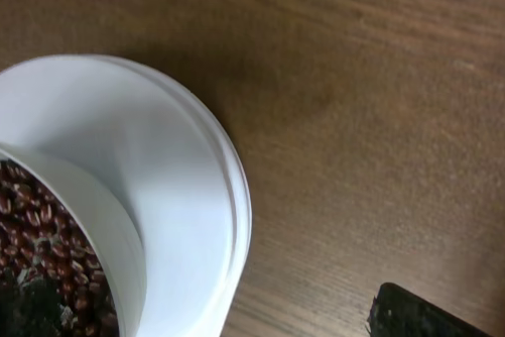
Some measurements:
What direction, left or right, puts the gripper in line with the dark red-brown beans at (2, 238)?
left
Ignoring left-right and up-down, how far ahead of the fingers along the gripper's axis is the dark red-brown beans at (2, 238) (metres)? Digits only.
0.038
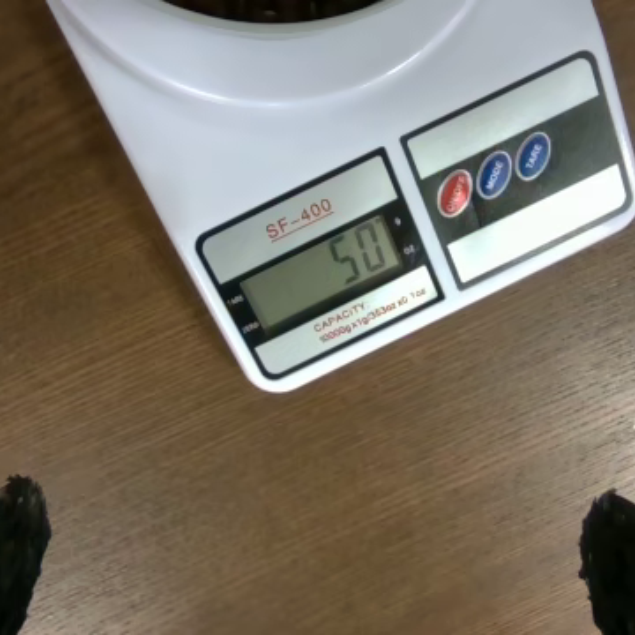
Ignoring left-right and up-down, how far ahead of the fingers along the gripper's axis is the scale at (291, 106) (metres)? Digits only.
0.113
